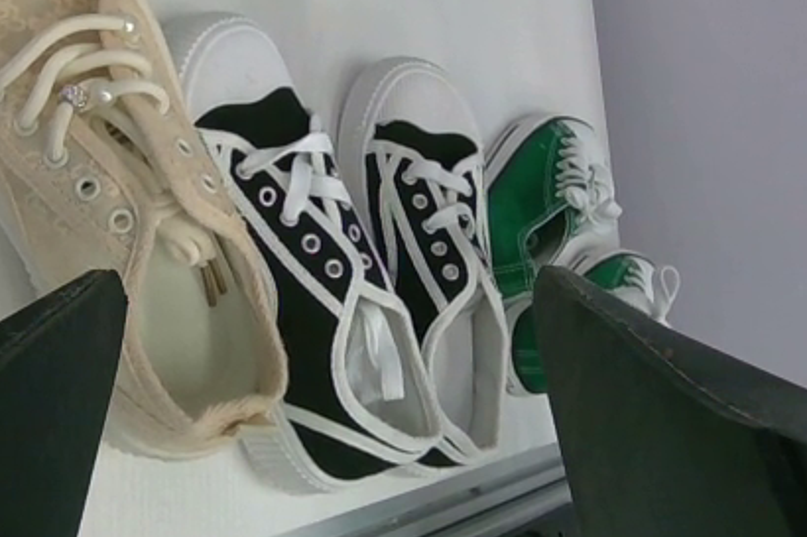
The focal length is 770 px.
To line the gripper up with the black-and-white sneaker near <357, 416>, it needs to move fifteen millimetres to the right.
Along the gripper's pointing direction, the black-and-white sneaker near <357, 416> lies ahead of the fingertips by sixty-three millimetres.
